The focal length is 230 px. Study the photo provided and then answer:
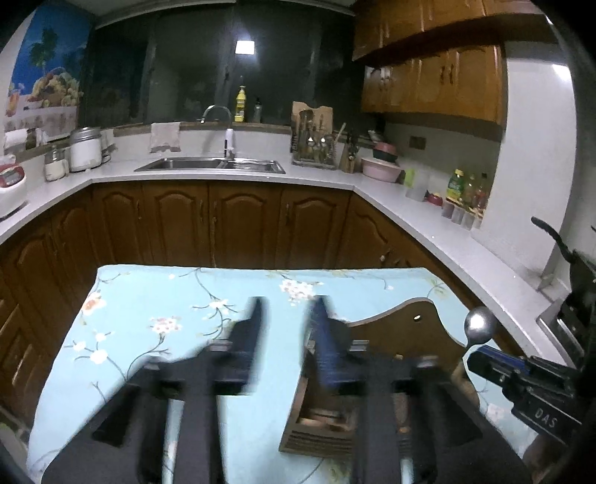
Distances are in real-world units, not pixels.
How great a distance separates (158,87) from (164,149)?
0.571 meters

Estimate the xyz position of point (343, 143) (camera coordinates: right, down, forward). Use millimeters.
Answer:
(400, -721, 1489)

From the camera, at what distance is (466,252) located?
55.2cm

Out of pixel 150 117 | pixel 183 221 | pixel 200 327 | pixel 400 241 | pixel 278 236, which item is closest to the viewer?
pixel 200 327

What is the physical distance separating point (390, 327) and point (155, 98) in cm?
198.3

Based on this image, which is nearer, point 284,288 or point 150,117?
point 284,288

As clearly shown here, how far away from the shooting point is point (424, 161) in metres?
1.236

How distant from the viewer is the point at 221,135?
1402 millimetres

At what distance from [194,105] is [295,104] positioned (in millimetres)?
753

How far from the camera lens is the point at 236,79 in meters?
1.350

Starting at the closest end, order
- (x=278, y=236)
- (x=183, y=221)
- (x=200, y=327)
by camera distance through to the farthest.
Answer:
(x=200, y=327), (x=183, y=221), (x=278, y=236)

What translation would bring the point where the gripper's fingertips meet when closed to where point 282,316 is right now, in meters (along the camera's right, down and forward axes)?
(-0.006, 0.080, 0.223)

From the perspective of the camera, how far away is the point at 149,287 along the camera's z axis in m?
0.357

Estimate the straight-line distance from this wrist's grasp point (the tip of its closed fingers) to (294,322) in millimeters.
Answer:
233

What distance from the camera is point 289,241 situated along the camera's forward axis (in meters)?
1.239

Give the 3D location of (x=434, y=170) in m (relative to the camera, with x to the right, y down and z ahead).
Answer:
(0.908, -0.456, 1.145)

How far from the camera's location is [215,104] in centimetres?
140.4

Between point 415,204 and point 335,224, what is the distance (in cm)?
44.6

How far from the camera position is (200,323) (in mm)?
316

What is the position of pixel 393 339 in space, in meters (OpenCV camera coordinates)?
(0.079, 0.070, 0.147)

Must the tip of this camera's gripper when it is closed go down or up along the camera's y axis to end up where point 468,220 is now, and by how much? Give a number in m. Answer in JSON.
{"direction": "up", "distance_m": 0.138}

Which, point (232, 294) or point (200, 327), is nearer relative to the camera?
point (200, 327)

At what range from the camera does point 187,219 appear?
108.7 centimetres

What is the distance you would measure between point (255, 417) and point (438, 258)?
23.68 inches

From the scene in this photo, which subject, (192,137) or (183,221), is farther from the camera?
(192,137)

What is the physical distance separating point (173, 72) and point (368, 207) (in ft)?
5.636

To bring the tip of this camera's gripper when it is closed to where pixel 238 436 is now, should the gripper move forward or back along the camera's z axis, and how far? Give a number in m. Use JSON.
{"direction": "forward", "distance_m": 0.047}
